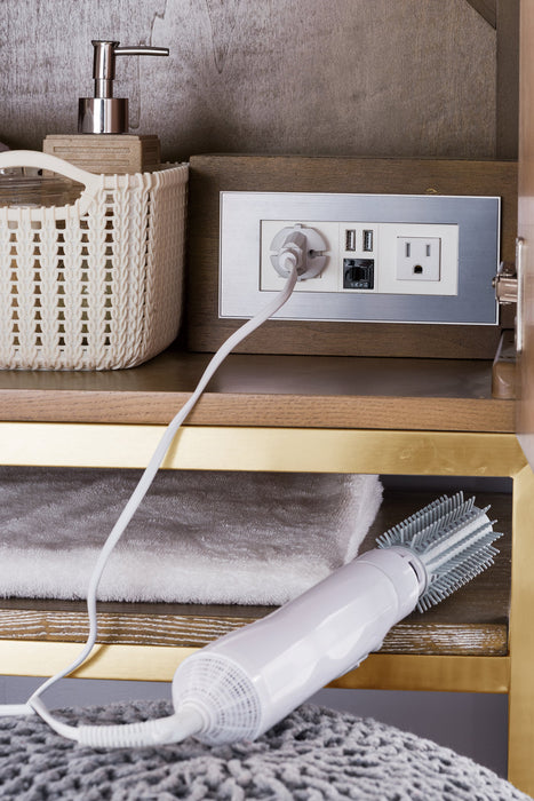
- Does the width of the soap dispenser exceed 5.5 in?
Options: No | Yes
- No
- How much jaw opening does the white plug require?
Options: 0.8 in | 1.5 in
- 1.5 in
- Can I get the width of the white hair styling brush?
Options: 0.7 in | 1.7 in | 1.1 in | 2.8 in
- 1.7 in
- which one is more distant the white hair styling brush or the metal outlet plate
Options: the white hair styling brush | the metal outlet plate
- the metal outlet plate
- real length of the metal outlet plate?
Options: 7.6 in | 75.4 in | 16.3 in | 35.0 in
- 7.6 in
